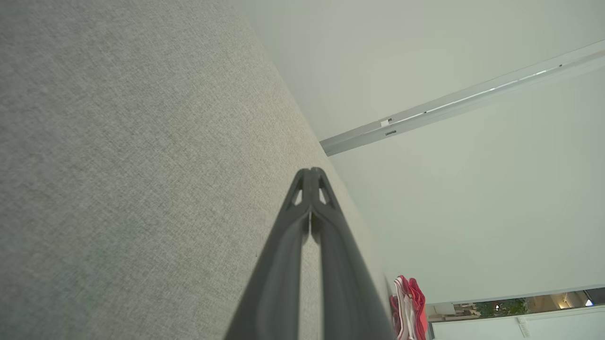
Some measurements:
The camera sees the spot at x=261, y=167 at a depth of 25 cm.
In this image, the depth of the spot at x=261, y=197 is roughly 23 cm.
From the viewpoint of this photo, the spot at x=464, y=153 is 76 cm away.
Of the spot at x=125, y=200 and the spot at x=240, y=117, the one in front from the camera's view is the spot at x=125, y=200.
